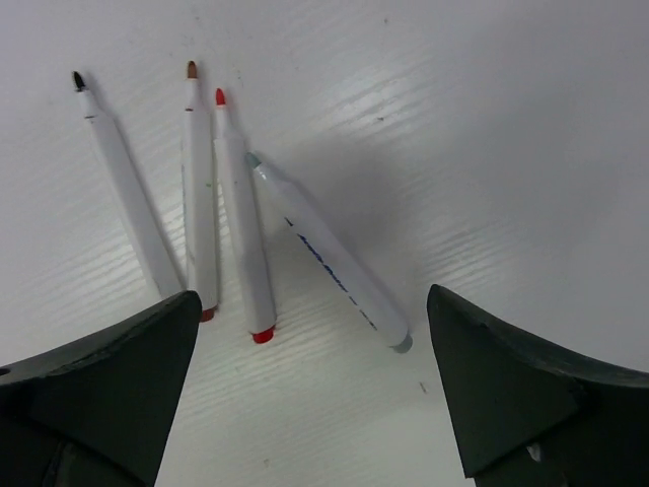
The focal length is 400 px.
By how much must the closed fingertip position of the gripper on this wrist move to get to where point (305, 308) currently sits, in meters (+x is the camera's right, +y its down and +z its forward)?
(-0.004, 0.010, 0.040)

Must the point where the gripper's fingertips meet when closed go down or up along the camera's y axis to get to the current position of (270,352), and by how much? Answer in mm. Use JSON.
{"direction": "down", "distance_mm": 32}

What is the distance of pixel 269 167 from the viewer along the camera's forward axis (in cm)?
17.5

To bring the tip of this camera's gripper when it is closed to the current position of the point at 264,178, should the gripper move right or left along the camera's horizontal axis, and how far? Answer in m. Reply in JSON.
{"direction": "left", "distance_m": 0.022}

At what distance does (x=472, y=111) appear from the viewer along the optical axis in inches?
6.64

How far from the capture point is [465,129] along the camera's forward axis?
0.170 m

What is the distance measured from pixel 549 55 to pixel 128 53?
0.575 ft

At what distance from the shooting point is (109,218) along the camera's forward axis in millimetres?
182

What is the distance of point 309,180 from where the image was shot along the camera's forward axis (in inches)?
6.92

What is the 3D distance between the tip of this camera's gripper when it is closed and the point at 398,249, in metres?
0.053

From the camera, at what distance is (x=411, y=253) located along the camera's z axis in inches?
7.18

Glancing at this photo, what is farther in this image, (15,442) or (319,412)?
(319,412)

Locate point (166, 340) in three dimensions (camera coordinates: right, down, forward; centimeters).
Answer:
(-4.8, 2.8, 11.9)

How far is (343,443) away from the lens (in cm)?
20.5

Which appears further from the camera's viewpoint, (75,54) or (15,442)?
(75,54)

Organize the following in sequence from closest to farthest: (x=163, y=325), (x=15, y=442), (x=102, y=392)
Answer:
(x=15, y=442) < (x=102, y=392) < (x=163, y=325)

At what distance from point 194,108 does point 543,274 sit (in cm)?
17.2

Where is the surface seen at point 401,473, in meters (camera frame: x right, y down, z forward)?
(0.039, 0.119, 0.208)

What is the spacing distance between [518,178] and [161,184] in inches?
6.18

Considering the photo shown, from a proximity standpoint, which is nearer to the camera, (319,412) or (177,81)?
(177,81)

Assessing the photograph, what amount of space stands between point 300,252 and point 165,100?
8.7 cm

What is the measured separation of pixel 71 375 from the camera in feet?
0.249

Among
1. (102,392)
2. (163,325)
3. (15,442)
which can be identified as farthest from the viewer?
(163,325)

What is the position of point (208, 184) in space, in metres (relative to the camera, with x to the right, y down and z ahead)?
(-0.051, -0.027, 0.175)

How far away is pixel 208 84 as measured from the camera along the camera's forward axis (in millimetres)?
168

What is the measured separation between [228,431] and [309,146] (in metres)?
0.148
